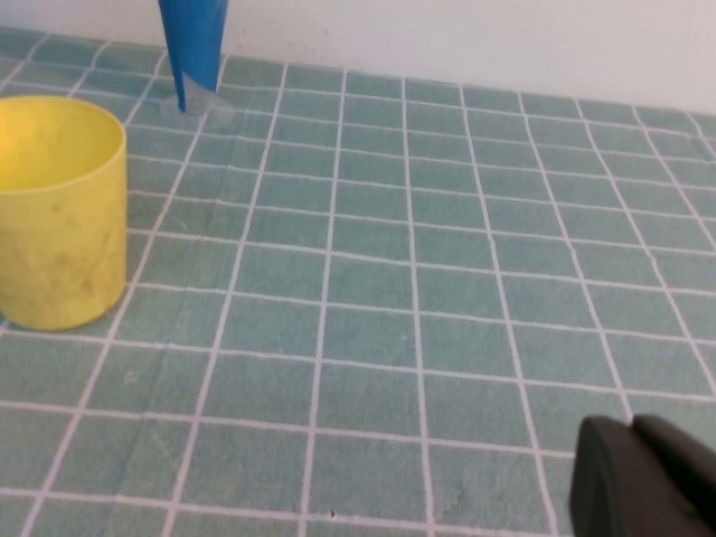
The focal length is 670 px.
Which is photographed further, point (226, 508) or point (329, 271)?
point (329, 271)

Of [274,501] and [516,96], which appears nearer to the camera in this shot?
[274,501]

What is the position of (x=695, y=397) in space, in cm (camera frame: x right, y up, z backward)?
(17.7, -6.2, -34.9)

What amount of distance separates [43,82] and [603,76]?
0.472 meters

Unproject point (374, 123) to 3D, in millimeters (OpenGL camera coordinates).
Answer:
(20, 122, -539)

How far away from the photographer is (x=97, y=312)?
0.330 metres

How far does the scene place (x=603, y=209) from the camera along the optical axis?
0.478 meters

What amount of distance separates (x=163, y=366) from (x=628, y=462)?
258 mm

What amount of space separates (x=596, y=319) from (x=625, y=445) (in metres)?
0.304

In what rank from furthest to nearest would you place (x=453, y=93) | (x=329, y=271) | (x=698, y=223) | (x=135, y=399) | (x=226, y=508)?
1. (x=453, y=93)
2. (x=698, y=223)
3. (x=329, y=271)
4. (x=135, y=399)
5. (x=226, y=508)

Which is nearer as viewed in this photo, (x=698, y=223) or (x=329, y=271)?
(x=329, y=271)

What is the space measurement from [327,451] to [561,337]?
0.153 meters

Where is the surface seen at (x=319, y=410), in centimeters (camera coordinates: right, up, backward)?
(-1.4, -6.1, -31.1)

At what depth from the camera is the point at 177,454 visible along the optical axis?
283 mm

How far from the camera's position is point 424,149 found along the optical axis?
0.516 metres

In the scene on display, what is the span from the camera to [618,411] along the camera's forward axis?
1.097ft

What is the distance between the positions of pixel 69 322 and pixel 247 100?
280mm

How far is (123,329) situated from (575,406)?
0.225m

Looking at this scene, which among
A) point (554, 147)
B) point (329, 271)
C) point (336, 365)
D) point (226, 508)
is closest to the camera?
point (226, 508)

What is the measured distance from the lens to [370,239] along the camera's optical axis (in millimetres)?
417

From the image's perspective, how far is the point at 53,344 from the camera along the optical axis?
0.322 metres

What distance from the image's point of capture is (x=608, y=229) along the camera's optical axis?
18.04 inches

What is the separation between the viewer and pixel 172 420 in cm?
29.6
